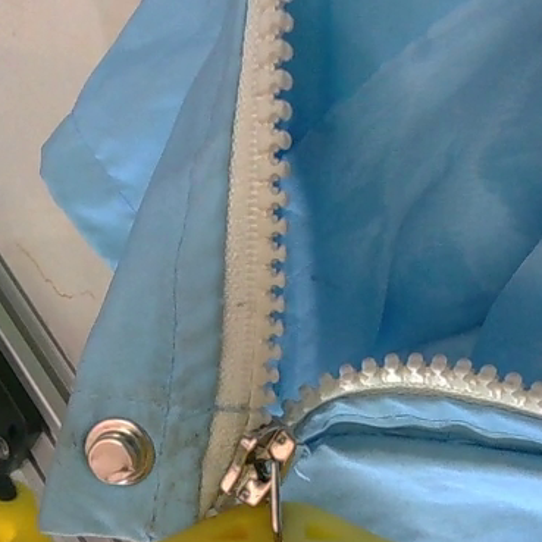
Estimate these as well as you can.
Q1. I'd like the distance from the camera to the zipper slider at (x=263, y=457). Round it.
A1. The camera is separated from the zipper slider at (x=263, y=457) by 9 cm.

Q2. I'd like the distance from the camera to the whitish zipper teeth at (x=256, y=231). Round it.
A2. The camera is separated from the whitish zipper teeth at (x=256, y=231) by 9 cm.

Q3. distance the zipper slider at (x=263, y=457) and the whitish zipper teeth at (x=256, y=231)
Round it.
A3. The direct distance between the zipper slider at (x=263, y=457) and the whitish zipper teeth at (x=256, y=231) works out to 4 cm.

